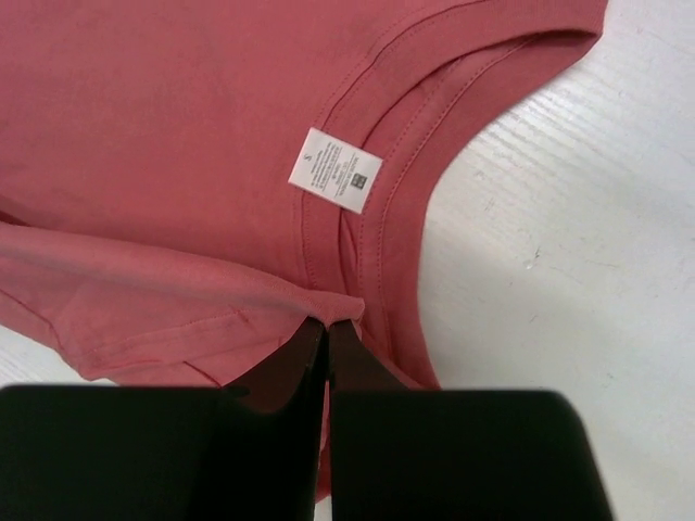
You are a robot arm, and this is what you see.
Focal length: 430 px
Using a camera-centered coordinate system with x right, y down, z forward, where is the white label, in m? -> (-0.007, -0.042, 0.182)
